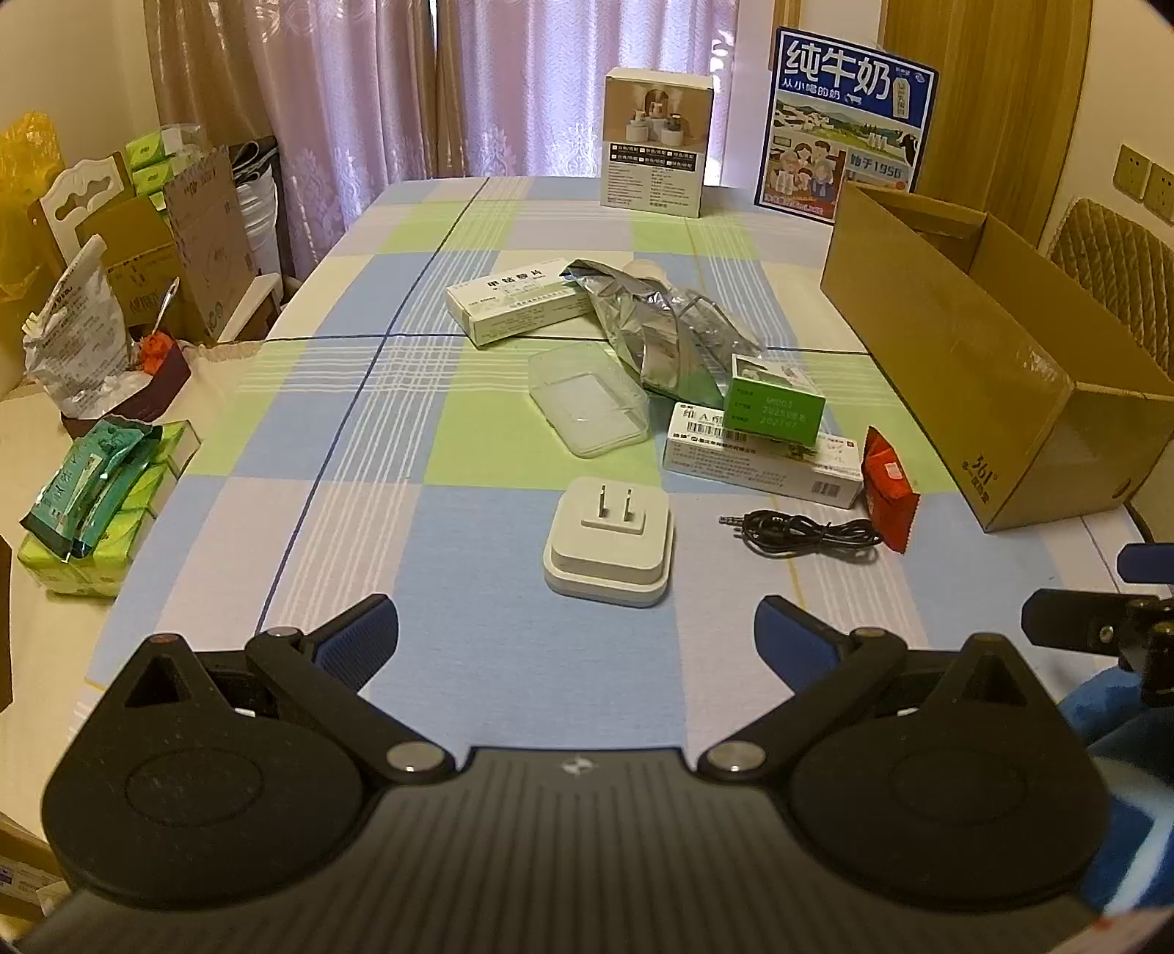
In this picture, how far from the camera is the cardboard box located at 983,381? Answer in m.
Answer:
0.295 metres
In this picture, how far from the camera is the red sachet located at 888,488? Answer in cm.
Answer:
28.5 centimetres
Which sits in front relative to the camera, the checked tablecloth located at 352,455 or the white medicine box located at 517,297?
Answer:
The checked tablecloth
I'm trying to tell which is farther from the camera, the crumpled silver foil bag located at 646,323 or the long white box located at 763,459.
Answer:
The crumpled silver foil bag
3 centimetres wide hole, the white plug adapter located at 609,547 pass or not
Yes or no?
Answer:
No
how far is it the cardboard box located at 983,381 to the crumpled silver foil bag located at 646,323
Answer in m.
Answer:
0.245 metres
